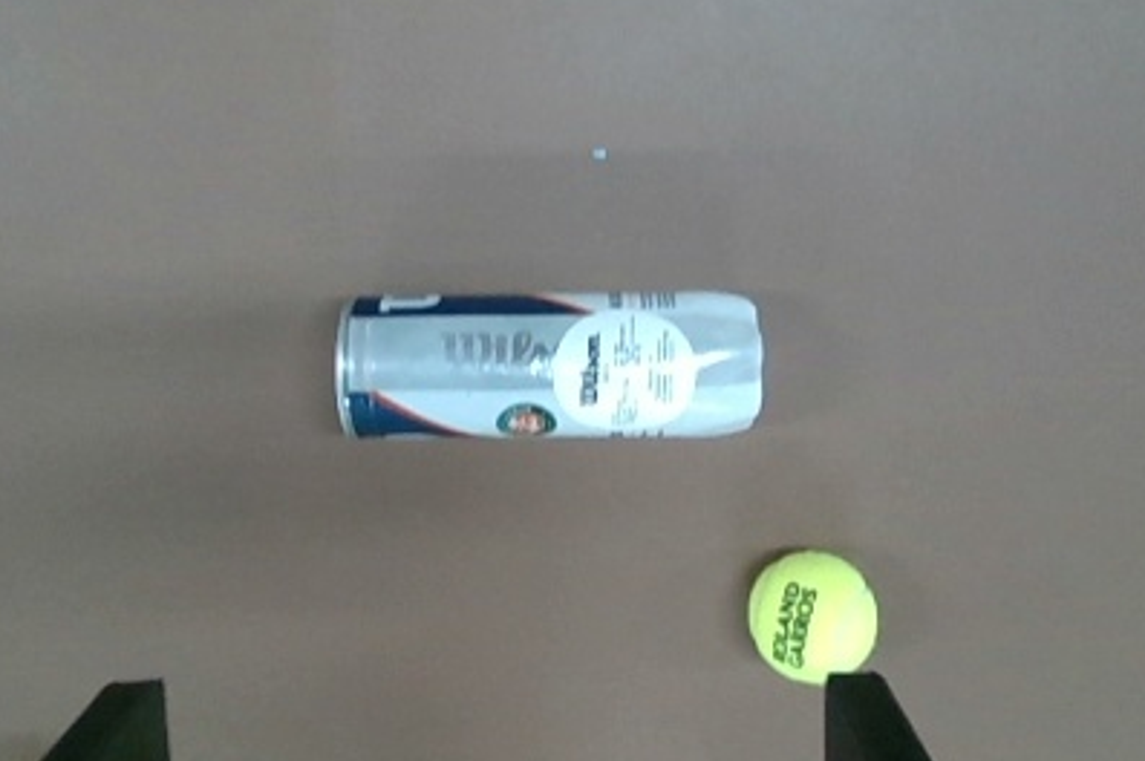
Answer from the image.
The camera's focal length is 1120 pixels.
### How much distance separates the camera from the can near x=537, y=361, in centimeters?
Looks like 54.9 cm.

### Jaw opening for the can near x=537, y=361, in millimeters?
I'd put it at 72 mm.

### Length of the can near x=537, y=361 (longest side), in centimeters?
Looks like 20.7 cm.

